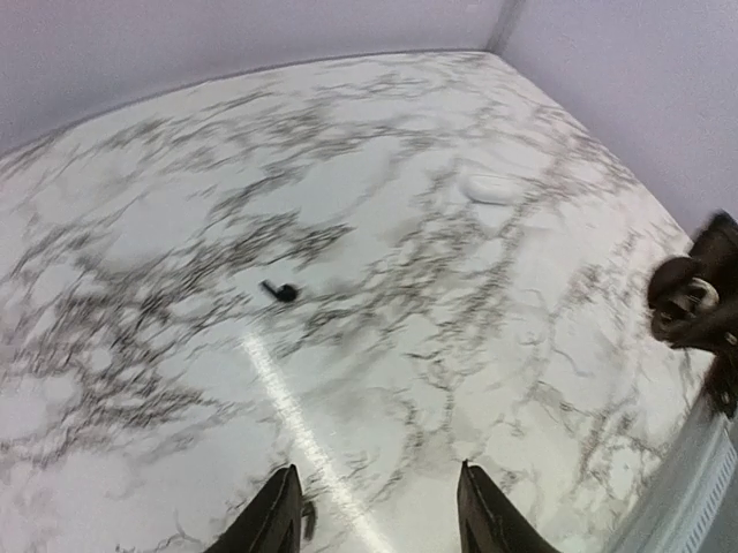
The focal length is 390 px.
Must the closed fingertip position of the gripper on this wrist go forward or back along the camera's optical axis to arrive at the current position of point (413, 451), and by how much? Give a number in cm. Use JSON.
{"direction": "forward", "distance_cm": 18.0}

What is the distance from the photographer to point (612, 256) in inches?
17.48

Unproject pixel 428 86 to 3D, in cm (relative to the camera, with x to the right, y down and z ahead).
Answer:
(8.3, -31.3, 55.9)

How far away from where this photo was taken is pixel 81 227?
305mm

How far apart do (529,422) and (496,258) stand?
0.170 m

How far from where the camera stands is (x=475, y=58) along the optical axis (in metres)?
0.681

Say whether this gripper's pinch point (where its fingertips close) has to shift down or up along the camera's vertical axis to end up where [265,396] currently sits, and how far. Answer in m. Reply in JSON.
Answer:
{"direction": "down", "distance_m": 0.030}

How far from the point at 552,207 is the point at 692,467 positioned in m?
0.368

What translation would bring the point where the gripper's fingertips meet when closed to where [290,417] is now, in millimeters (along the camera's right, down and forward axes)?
(-64, 44, 175)

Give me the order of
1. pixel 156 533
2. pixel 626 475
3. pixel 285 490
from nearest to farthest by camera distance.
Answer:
1. pixel 285 490
2. pixel 156 533
3. pixel 626 475

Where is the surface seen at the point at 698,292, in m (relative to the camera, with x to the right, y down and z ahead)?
(0.195, 0.005, 0.180)

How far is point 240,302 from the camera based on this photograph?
1.003ft

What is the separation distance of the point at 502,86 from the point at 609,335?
49.2cm

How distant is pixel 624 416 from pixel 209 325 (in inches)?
15.64

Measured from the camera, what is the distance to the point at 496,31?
2.355 ft

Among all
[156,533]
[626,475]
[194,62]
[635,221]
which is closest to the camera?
[156,533]

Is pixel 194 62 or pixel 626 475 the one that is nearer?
pixel 626 475

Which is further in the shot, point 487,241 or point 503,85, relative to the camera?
point 503,85

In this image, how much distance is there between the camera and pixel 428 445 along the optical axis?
0.909ft

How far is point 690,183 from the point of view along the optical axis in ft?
1.773

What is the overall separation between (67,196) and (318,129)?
30.3 cm

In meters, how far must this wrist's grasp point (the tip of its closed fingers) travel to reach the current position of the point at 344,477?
0.181

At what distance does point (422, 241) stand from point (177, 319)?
0.782ft

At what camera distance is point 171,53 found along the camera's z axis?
420mm

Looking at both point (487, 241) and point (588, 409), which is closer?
point (588, 409)

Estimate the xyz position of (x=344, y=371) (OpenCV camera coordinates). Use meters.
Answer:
(-0.025, 0.067, 0.295)

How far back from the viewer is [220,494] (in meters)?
0.226
